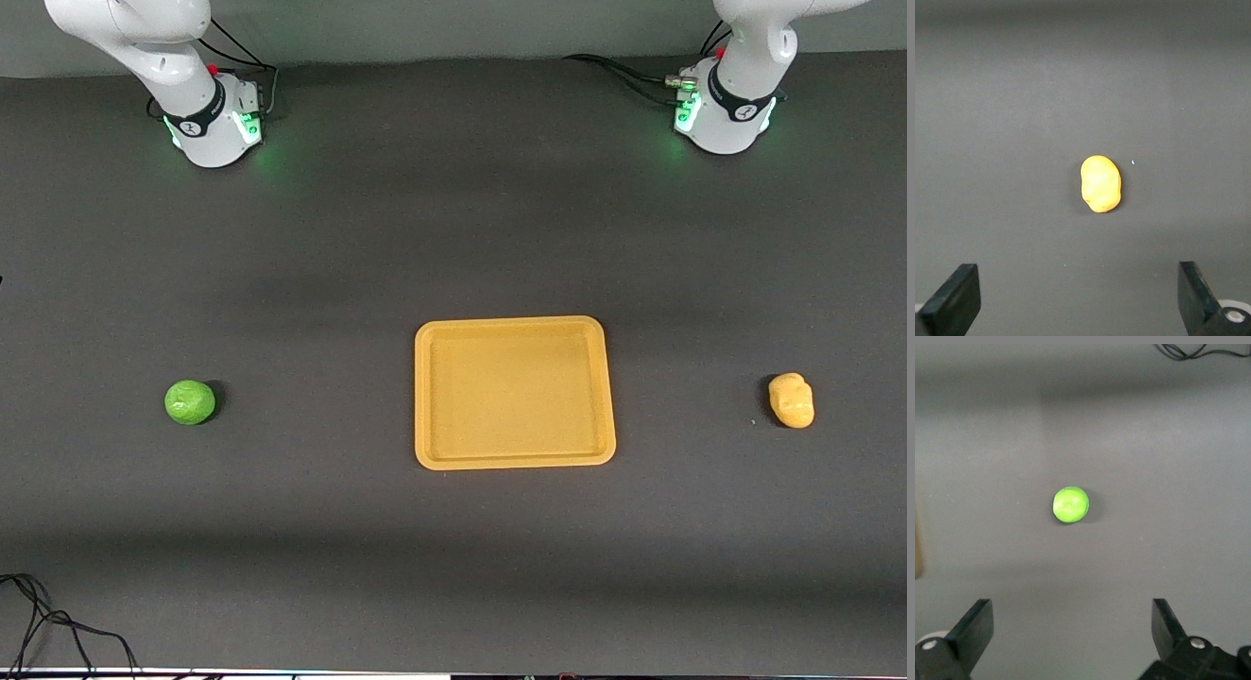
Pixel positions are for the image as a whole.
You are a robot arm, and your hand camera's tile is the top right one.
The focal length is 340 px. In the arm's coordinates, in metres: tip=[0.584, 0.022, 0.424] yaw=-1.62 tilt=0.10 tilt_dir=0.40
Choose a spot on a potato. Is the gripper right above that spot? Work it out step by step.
Potato: at (1100, 183)
Where the gripper would land: (1106, 196)
Offset right in the picture ≈ -0.009 m
Offset up in the picture ≈ 0.021 m
Picture right, in the arm's axes = (cos(yaw), sin(yaw)) = (cos(-1.62), sin(-1.62)) = (-0.049, -0.999)
Picture up, in the arm's axes = (-sin(yaw), cos(yaw)) = (0.999, -0.049)
Move = offset right × picture right + offset up × picture up = -0.009 × (-0.049, -0.999) + 0.021 × (0.999, -0.049) = (0.021, 0.008) m
New position = tip + move = (0.584, 0.022) + (0.021, 0.008) = (0.605, 0.030) m
Distance to move = √(0.021² + 0.008²) = 0.022 m
Lined up (within 0.02 m)? 0.022 ≥ 0.02, so no
